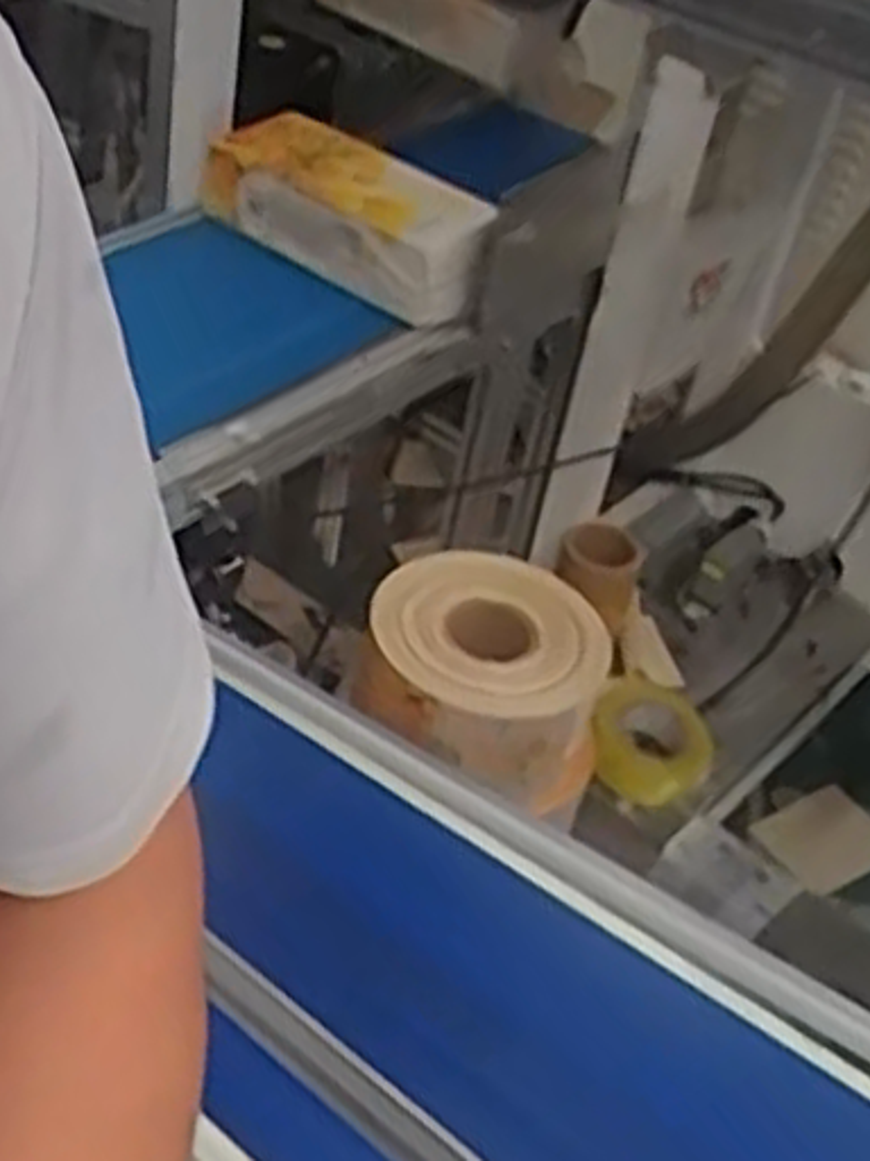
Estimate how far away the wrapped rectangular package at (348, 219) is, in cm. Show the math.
Edges: (208, 146), (472, 275)
Physical size ≈ 30.7 cm
Apparent size = sqrt((472 - 208)^2 + (275 - 146)^2) = 294 px
Focal length ≈ 1450 px
Depth = focal length * physical size / apparent size = 1450 * 30.7 / 294 = 151.4 cm
